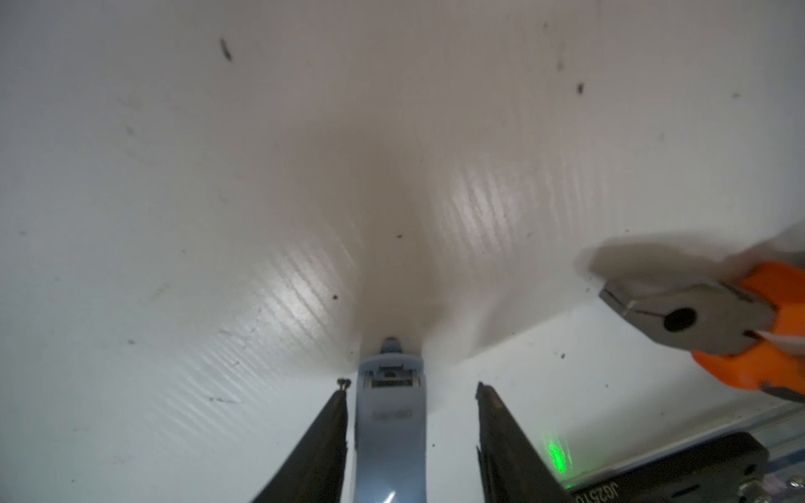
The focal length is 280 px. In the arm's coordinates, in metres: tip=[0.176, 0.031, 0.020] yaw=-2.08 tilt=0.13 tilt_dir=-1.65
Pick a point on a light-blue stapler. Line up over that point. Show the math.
Light-blue stapler: pixel (390, 414)
Spot straight below the gripper: (410, 406)
Gap right in the picture ≈ -0.007 m
Gap up in the picture ≈ 0.006 m (as if seen from straight overhead; perspective puts the point's pixel below the landing spot)
Picture right, in the arm's axes = (cos(yaw), sin(yaw)) = (cos(-2.08), sin(-2.08)) = (-0.487, -0.873)
Picture up, in the arm's axes = (-sin(yaw), cos(yaw)) = (0.873, -0.487)
Move = gap right × picture right + gap up × picture up = -0.007 × (-0.487, -0.873) + 0.006 × (0.873, -0.487) = (0.009, 0.003) m
Target = tip + move = (0.176, 0.031) + (0.009, 0.003) = (0.185, 0.034) m
Length of the move = √(0.009² + 0.003²) = 0.009 m
Lined up to begin with (within 0.02 m)? 0.009 < 0.02, so yes
